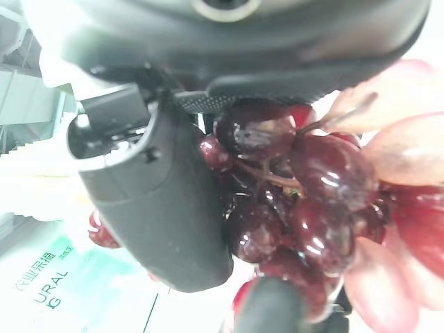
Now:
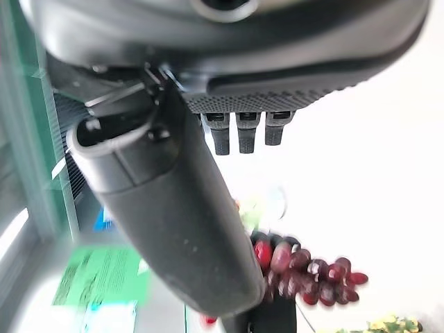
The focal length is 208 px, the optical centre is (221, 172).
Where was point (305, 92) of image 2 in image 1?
on the gripper
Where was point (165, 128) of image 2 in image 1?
on the gripper
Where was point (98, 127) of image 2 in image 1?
on the gripper
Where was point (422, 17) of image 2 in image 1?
on the gripper
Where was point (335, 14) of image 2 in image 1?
on the gripper
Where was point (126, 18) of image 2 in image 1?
on the gripper
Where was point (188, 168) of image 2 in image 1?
on the gripper
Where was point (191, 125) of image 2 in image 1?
on the gripper
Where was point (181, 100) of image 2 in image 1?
on the gripper
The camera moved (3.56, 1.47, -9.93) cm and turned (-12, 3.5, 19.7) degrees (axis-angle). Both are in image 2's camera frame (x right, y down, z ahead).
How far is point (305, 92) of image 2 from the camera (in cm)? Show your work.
Match in image 1: it moves with the camera, so can't triangulate
Estimated depth ≈ 6.1 cm
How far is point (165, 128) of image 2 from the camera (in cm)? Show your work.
Match in image 1: it moves with the camera, so can't triangulate
Estimated depth ≈ 5.6 cm
